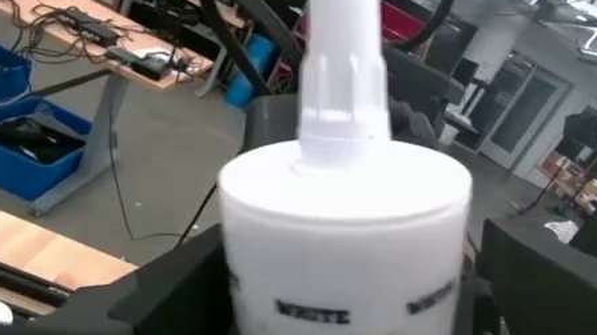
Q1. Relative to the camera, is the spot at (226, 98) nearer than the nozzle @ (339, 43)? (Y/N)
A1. N

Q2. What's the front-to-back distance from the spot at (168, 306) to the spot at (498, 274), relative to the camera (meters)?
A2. 0.026

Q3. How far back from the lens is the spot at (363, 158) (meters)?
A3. 0.081

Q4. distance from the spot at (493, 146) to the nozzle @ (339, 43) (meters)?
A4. 5.363

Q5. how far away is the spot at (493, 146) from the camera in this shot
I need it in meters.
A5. 4.929

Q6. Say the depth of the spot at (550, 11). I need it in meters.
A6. 4.672

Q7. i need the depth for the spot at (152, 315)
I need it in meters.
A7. 0.064

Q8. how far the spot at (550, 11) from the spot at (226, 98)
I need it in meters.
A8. 3.738

